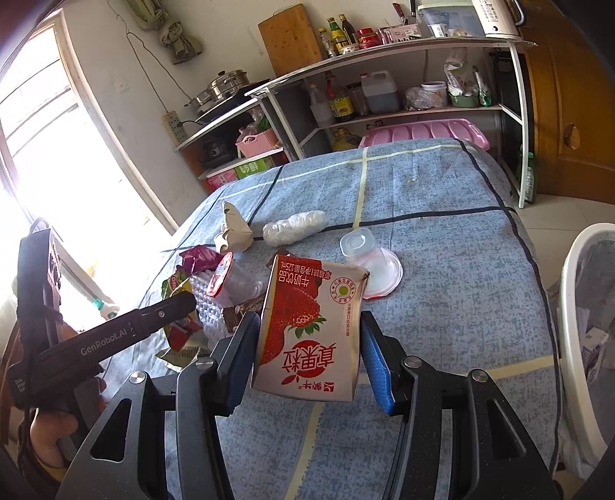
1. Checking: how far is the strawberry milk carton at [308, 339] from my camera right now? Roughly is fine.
10 centimetres.
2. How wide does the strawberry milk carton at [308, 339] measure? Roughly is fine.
5 centimetres.
